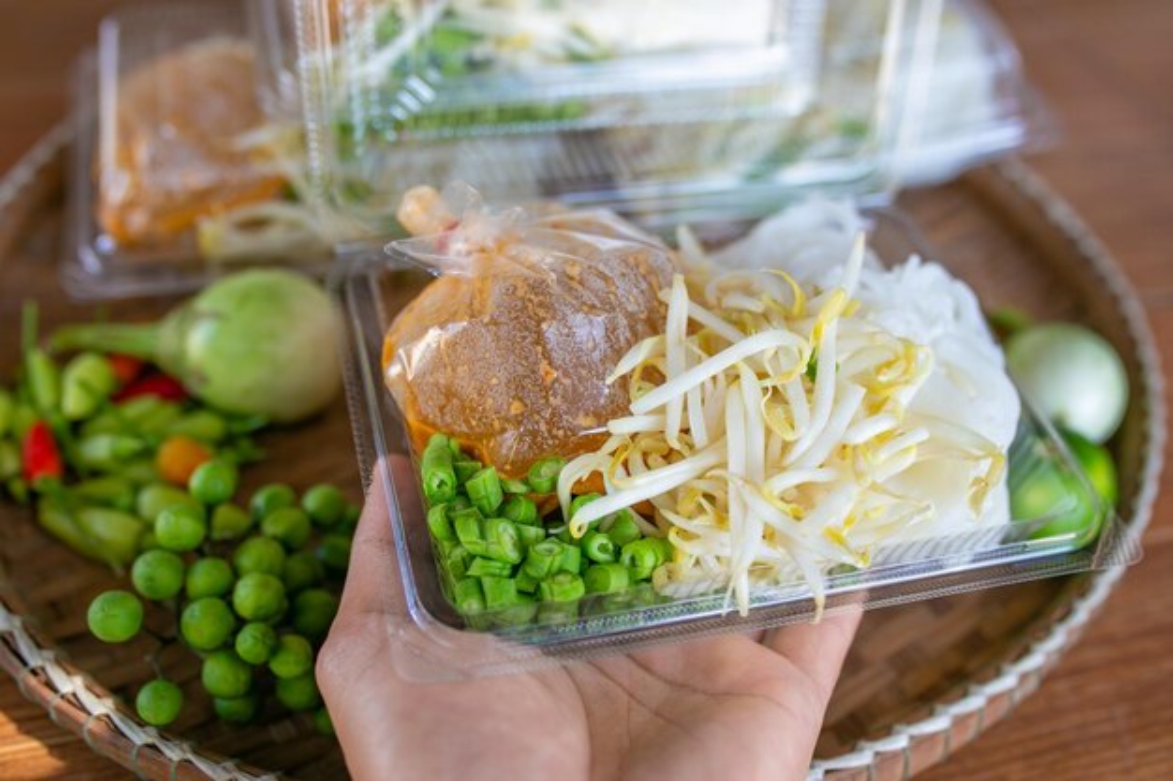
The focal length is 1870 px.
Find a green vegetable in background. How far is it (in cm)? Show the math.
Position in the image: (237, 345)
Edges: (53, 338), (334, 349)
Apparent size = √((334 - 53)² + (349 - 338)²) = 281 px
Real size ≈ 8.1 cm
Depth = focal length × real size / apparent size = 1870 × 8.1 / 281 = 53.9 cm
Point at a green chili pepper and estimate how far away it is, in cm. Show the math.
Position in the image: (107, 450)
Edges: (77, 456), (145, 444)
Apparent size = √((145 - 77)² + (456 - 444)²) = 69 px
Real size ≈ 1.9 cm
Depth = focal length × real size / apparent size = 1870 × 1.9 / 69 = 51.5 cm
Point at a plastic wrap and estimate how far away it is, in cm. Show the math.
Position in the image: (519, 328)
Edges: (411, 429), (624, 223)
Apparent size = √((624 - 411)² + (429 - 223)²) = 296 px
Real size ≈ 7.1 cm
Depth = focal length × real size / apparent size = 1870 × 7.1 / 296 = 44.9 cm
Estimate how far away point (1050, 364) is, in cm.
54.2
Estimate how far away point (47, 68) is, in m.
0.700
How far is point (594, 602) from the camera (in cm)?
42.9
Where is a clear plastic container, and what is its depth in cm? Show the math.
Position in the image: (686, 615)
Edges: (377, 491), (1136, 547)
Apparent size = √((1136 - 377)² + (547 - 491)²) = 761 px
Real size ≈ 18.4 cm
Depth = focal length × real size / apparent size = 1870 × 18.4 / 761 = 45.2 cm
